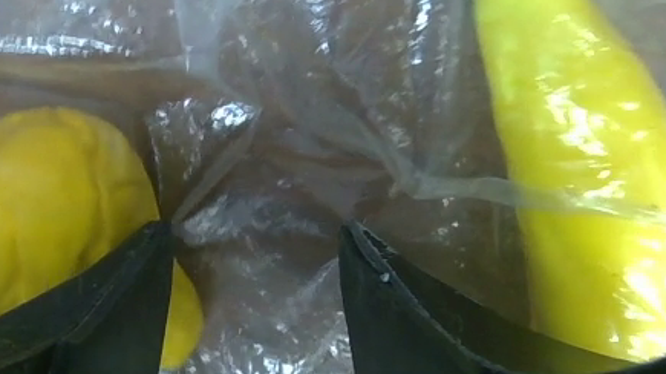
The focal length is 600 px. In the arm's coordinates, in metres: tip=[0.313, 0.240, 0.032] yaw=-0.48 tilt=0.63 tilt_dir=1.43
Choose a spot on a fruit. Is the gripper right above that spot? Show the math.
Fruit: pixel (5, 207)
Spot straight below the gripper: (269, 205)
Gap right in the image ≈ -0.049 m
Gap up in the image ≈ 0.012 m
Image right, in the arm's axes = (cos(yaw), sin(yaw)) = (cos(-0.48), sin(-0.48)) = (0.887, -0.462)
Image up, in the arm's axes = (-sin(yaw), cos(yaw)) = (0.462, 0.887)
Move = gap right × image right + gap up × image up = -0.049 × (0.887, -0.462) + 0.012 × (0.462, 0.887) = (-0.038, 0.033) m
Target = tip + move = (0.313, 0.240) + (-0.038, 0.033) = (0.275, 0.273) m
Distance to move = √((-0.038)² + 0.033²) = 0.050 m
Lined up (within 0.02 m)? 0.050 ≥ 0.02, so no
